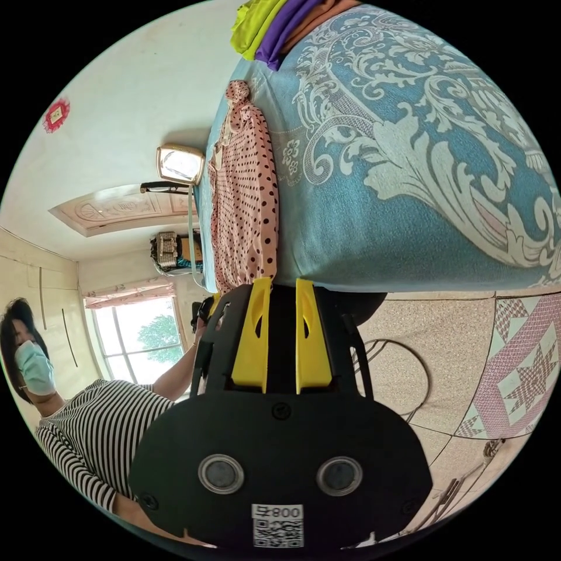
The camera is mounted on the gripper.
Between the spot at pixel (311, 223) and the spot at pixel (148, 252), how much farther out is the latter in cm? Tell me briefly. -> Around 284.9 centimeters, I think.
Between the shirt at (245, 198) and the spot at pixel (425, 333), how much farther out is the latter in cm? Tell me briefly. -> Around 23.1 centimeters, I think.
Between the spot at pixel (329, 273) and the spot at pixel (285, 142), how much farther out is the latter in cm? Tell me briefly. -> Around 3.0 centimeters, I think.
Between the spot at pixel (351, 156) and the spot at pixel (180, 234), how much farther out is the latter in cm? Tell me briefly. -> Around 271.9 centimeters, I think.
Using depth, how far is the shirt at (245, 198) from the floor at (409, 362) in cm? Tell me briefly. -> The distance is about 103.1 centimeters.
